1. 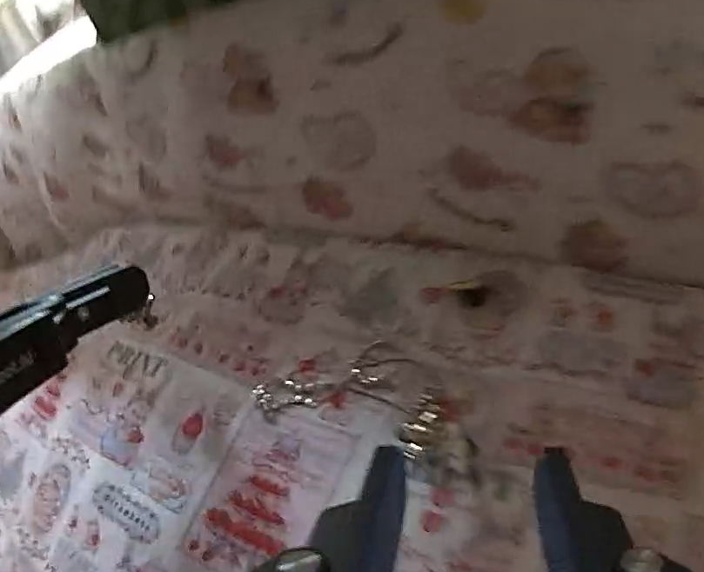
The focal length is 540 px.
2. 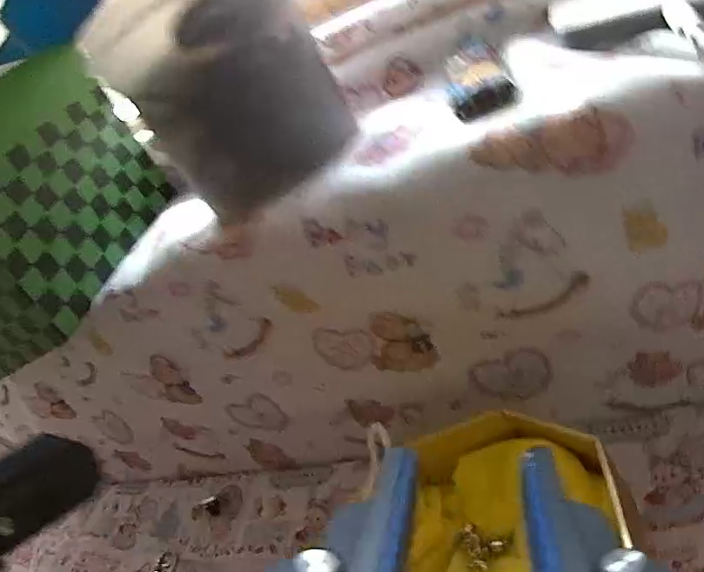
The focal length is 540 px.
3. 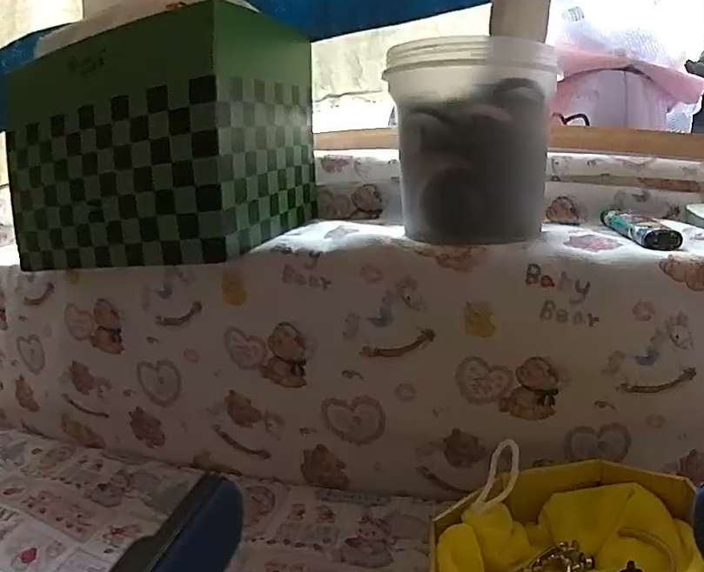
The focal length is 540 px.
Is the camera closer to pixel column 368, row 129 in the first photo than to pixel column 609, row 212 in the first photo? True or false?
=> false
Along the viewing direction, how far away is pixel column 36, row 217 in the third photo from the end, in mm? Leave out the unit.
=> 460
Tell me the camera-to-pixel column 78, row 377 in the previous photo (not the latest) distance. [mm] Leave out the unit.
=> 299
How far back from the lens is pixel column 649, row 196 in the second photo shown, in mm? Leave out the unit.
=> 146
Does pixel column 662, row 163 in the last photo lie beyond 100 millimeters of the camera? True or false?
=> true
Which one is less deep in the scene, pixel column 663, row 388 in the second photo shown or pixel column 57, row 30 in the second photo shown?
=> pixel column 663, row 388 in the second photo shown
